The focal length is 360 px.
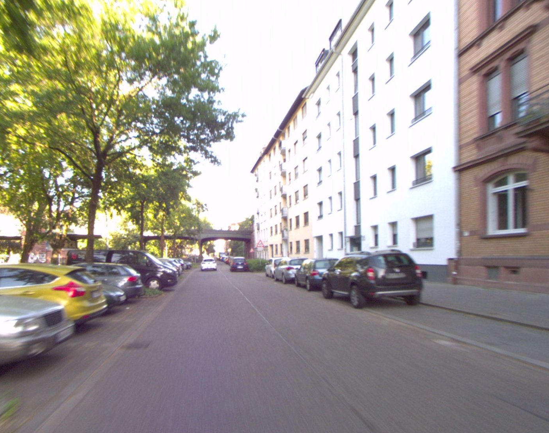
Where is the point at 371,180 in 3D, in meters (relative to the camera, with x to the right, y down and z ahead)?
(5.50, -1.97, 23.47)

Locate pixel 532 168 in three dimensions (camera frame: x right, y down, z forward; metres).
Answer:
(7.63, -1.31, 12.94)

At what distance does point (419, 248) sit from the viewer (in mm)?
18633

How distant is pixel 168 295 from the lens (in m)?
15.2

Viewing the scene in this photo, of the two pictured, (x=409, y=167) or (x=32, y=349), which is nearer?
(x=32, y=349)

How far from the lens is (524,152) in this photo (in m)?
13.2

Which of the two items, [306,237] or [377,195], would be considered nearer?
[377,195]

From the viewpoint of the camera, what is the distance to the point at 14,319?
3.94 m

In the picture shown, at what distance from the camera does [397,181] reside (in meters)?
20.3

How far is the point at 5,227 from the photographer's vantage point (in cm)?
4175

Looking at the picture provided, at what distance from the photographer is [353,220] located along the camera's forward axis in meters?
26.3

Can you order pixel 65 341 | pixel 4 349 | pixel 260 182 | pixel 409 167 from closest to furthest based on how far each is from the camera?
pixel 4 349, pixel 65 341, pixel 409 167, pixel 260 182

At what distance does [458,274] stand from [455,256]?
29.8 inches

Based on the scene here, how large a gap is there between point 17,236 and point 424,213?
5127cm

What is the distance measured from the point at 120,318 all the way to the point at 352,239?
19.5 meters

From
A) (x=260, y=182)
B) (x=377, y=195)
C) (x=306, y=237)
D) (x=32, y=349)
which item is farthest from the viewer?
(x=260, y=182)

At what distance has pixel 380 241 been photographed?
72.0 ft

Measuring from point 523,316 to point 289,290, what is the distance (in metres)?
10.00

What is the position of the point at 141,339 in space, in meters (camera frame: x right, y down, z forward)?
(-2.79, 2.56, 6.86)

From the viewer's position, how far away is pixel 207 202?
158ft

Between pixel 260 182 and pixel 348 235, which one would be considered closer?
pixel 348 235

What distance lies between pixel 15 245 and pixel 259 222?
42.8m

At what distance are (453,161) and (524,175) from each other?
2.96 metres
